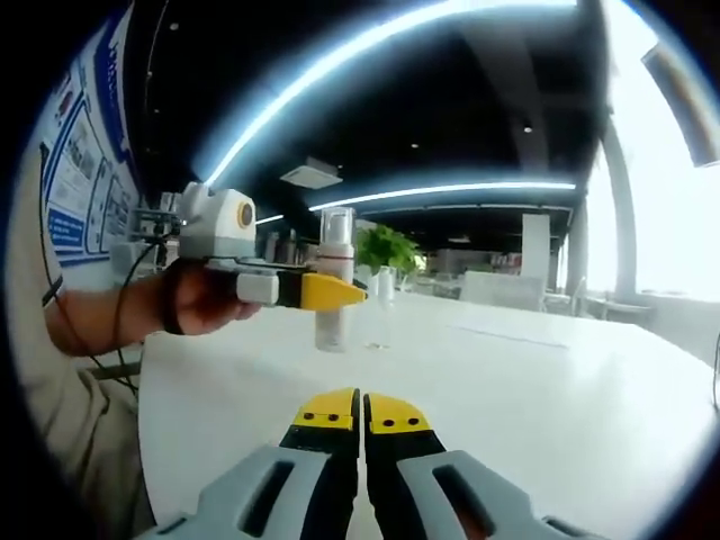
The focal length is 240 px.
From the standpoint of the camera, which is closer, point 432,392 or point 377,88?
point 432,392

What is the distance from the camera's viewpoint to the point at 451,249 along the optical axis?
5.342 meters

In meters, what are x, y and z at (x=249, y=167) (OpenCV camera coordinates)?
(-2.256, -2.079, 3.735)

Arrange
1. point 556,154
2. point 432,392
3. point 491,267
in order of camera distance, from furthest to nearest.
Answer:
point 491,267, point 556,154, point 432,392

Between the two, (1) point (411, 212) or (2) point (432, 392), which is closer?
(2) point (432, 392)

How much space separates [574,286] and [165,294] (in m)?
5.099

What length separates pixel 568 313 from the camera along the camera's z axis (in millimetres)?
1862

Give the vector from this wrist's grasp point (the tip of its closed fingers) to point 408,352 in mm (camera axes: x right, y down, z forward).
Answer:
(46, 53, 203)

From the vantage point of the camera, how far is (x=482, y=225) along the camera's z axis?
5.086 metres

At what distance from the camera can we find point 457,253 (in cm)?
527.3

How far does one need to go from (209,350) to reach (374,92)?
2759 mm

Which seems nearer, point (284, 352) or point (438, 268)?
point (284, 352)

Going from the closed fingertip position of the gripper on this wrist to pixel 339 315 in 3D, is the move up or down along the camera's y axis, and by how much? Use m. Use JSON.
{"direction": "up", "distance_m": 0.024}

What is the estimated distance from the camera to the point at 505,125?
2046 millimetres

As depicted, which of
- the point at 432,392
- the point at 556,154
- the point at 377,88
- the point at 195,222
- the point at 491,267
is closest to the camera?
the point at 195,222

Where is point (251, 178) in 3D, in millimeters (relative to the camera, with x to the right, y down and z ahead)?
(-2414, -2036, 4167)

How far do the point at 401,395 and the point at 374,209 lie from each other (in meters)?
5.402

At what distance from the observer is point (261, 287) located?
16.2cm

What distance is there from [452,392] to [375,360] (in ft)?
0.361

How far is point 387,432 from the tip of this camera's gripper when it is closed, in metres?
0.059

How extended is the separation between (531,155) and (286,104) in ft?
10.717

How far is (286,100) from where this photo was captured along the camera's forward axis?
2.070 meters

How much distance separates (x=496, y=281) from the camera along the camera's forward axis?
1.141 metres

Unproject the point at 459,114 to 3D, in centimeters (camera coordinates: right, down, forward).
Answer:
(102.4, -185.7, 210.6)

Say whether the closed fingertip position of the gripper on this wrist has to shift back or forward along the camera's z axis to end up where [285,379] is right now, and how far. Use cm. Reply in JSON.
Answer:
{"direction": "forward", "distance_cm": 8.0}

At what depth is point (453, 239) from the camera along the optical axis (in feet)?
17.335

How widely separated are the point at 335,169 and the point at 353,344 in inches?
160.36
